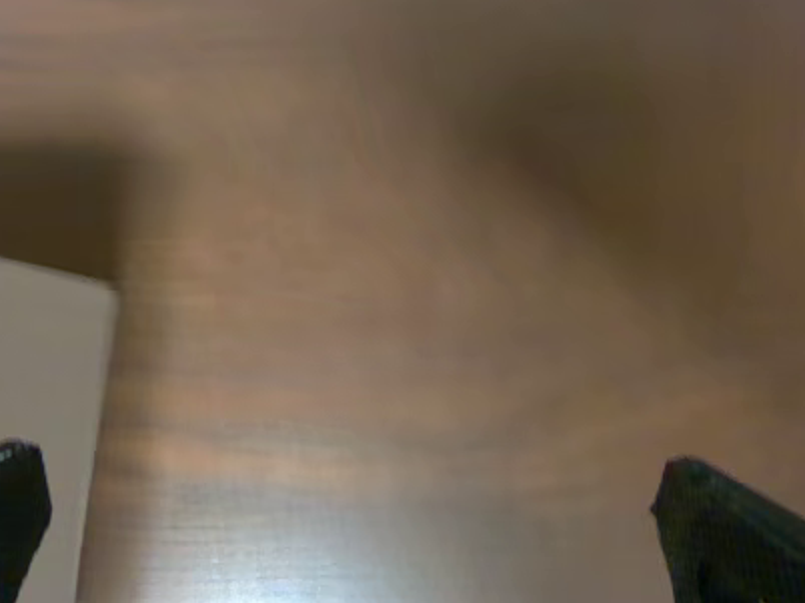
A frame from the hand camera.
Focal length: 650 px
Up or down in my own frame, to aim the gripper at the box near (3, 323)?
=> Down
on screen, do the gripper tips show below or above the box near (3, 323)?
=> Below
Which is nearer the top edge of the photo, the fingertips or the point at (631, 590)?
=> The fingertips
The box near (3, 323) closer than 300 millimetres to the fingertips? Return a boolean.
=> True
